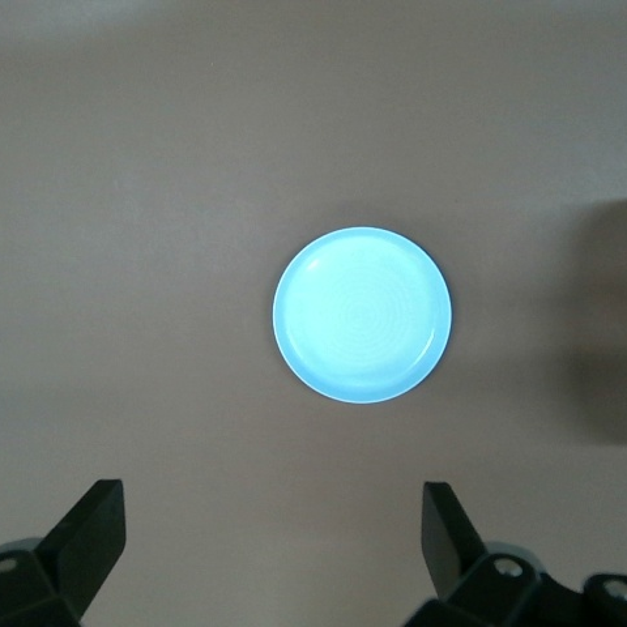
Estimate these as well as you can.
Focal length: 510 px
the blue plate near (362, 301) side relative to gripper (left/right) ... right
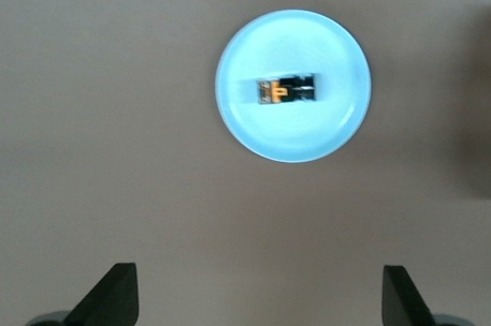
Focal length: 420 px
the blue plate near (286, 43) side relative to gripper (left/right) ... right
